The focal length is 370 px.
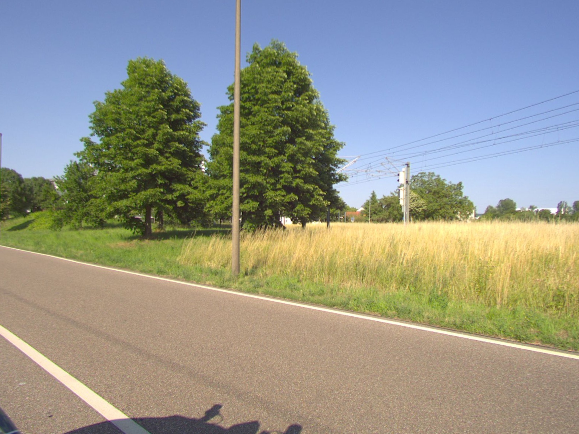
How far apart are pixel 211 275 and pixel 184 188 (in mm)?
10575

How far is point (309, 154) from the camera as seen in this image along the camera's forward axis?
60.8ft

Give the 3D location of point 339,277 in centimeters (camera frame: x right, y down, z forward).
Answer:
(113, 135, 851)

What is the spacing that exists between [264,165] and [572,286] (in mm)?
13407

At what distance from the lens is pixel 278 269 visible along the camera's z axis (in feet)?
33.8

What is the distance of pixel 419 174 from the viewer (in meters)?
75.2

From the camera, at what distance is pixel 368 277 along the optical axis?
8219 millimetres

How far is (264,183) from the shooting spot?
18.4m

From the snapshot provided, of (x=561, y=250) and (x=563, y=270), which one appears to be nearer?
(x=563, y=270)

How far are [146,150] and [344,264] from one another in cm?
1473

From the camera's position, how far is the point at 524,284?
6.45 m

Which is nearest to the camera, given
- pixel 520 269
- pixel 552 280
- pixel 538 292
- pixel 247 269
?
pixel 538 292

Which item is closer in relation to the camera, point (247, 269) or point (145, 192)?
point (247, 269)

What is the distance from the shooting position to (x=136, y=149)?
1941 centimetres

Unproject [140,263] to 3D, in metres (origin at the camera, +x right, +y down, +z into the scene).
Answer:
(-5.07, 1.55, 12.33)

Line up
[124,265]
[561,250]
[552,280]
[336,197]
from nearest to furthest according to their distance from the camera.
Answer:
[552,280], [561,250], [124,265], [336,197]

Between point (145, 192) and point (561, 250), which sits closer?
point (561, 250)

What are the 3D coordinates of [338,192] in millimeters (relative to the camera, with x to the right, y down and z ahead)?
(3471, -1657, 26429)

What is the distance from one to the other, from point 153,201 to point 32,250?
7995 millimetres

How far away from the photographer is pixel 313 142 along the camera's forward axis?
18.6 meters

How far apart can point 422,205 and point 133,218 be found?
38.2m

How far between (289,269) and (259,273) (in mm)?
839

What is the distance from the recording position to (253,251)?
40.9 feet
